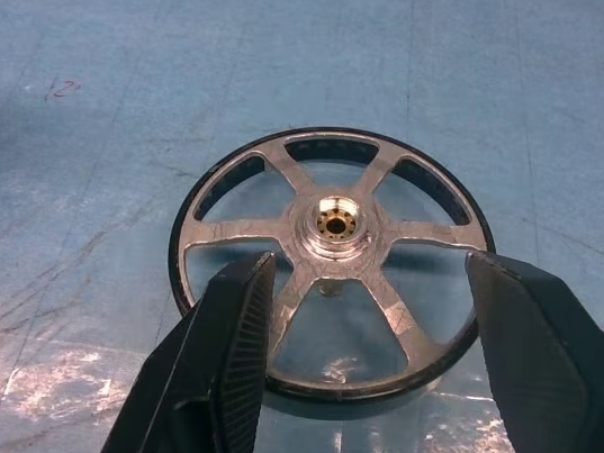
dist the spoked rotor seen at (331, 262) to point (78, 450) in centimeters?
8.8 centimeters or so.
How far does the camera sit from the spoked rotor seen at (331, 262) in centimeters?
Estimated at 13.0 centimeters.
distance from camera to point (126, 220) in centimeters?
About 16.2 centimeters.
What's the distance from my viewpoint to point (218, 320) in centimeters?
The camera is 7.3 centimeters from point (218, 320).
How far is point (106, 325) away from point (218, 320) in centimeters?
It's about 8.7 centimeters.
Distance of point (68, 69) from camera < 10 centimeters?
no
